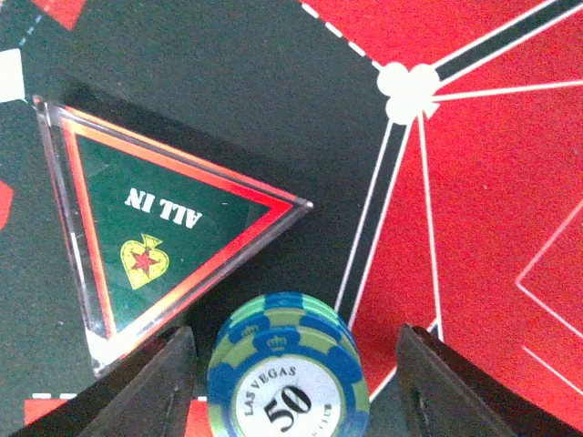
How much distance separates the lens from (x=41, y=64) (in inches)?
3.55

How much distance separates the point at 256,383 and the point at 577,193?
98mm

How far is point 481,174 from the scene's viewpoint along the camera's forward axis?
3.72 inches

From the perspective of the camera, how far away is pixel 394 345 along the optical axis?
9.9cm

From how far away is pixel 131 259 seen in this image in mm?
92

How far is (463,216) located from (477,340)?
0.116 ft

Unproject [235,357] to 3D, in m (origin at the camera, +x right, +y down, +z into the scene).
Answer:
(-0.013, 0.033, 0.085)

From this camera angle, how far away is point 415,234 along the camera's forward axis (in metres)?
0.096

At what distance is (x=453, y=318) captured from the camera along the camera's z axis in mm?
98

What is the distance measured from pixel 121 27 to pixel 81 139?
30 millimetres

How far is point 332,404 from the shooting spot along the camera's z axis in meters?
0.085

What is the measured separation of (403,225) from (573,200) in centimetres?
4.7

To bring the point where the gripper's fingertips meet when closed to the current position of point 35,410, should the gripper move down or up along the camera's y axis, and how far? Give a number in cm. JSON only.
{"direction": "down", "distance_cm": 2.0}

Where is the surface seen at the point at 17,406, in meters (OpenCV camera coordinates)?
(-0.076, 0.053, 0.099)

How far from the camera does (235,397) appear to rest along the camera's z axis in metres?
0.085

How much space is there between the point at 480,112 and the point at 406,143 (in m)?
0.021

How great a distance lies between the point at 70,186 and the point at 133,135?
21 mm

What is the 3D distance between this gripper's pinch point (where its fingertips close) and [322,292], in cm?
1.6

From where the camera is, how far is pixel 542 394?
3.97 inches

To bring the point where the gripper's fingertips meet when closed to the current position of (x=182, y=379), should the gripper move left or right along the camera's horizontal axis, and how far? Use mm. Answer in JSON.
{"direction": "left", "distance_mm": 27}

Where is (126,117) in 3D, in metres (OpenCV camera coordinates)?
(-0.042, -0.026, 0.091)

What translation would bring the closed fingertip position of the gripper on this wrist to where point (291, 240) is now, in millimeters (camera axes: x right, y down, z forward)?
(-1, -28, 0)
